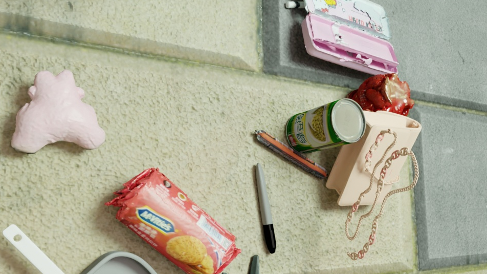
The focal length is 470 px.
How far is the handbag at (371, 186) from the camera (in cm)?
72.4
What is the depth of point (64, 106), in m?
0.520
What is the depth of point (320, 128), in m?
0.689
